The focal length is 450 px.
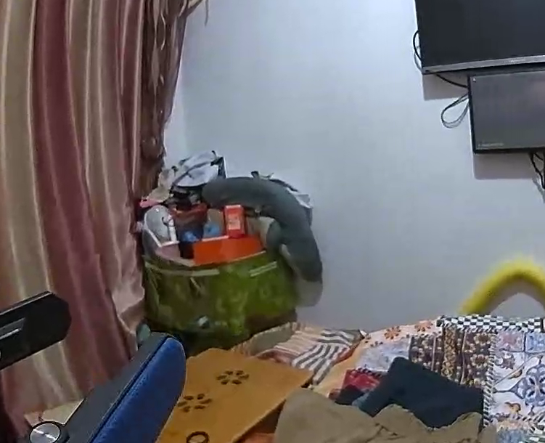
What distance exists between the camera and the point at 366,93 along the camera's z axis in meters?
1.79

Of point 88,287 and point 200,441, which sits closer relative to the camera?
point 200,441

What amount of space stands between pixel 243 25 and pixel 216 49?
0.21 m

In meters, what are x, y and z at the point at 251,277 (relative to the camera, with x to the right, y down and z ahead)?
(-0.090, 0.228, 1.855)

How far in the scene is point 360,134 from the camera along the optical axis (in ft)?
6.01

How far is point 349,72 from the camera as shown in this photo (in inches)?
71.73

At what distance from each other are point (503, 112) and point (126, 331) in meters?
1.76

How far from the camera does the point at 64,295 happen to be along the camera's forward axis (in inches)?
67.75

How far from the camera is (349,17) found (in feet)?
5.85

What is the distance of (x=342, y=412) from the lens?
2.160 feet

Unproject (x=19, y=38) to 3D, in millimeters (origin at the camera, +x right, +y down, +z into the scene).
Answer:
(-1131, -753, 1597)

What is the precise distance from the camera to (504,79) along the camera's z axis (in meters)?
1.37

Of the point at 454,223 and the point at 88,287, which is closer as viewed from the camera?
the point at 454,223

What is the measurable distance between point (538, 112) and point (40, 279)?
1.98m

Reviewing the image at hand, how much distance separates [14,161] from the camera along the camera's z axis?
160.5 centimetres

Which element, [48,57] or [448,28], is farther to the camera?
[48,57]

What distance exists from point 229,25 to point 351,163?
101.6 centimetres
